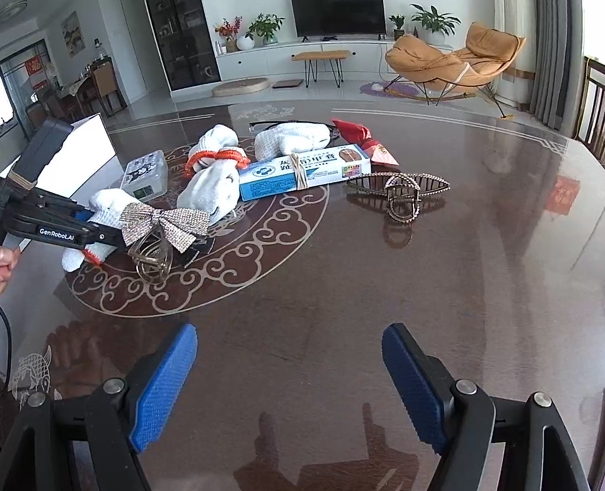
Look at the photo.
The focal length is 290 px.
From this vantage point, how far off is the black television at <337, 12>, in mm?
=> roughly 2093 mm
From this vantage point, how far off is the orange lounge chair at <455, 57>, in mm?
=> roughly 1168 mm
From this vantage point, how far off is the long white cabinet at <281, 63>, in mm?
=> roughly 2485 mm
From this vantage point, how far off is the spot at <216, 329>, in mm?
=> roughly 198 mm
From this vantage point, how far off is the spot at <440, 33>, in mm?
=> roughly 1874 mm
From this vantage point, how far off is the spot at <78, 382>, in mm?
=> roughly 166 mm
